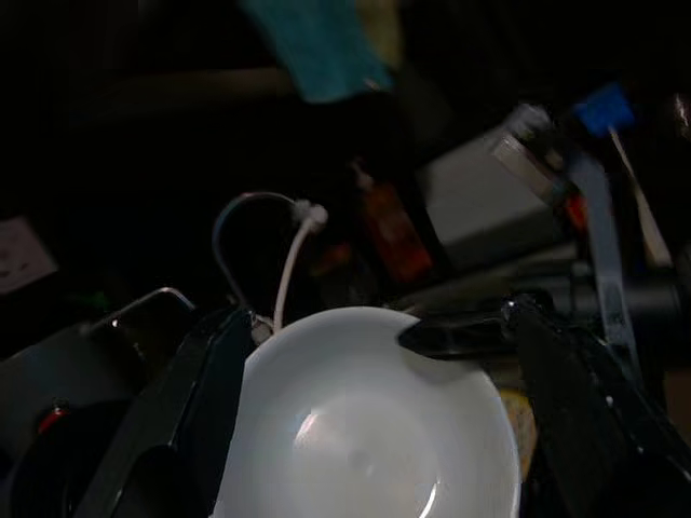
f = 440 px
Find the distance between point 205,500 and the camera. ~7.6 cm
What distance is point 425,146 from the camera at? ~94.0 cm
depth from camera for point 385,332 ~21.2 cm
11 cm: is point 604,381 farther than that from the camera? no
